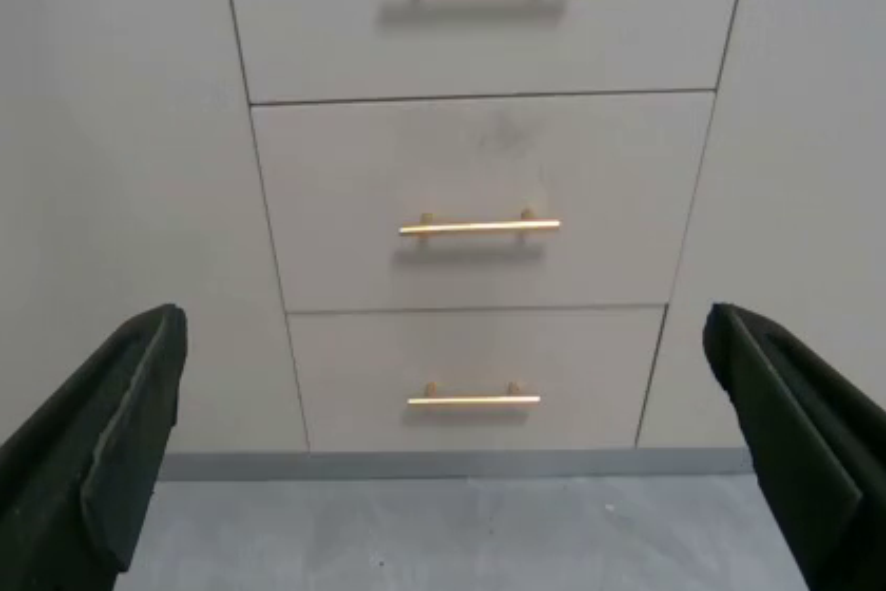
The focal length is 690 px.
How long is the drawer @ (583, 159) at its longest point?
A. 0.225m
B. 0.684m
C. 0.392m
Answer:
C
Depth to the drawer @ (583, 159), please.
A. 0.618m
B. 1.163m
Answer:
A
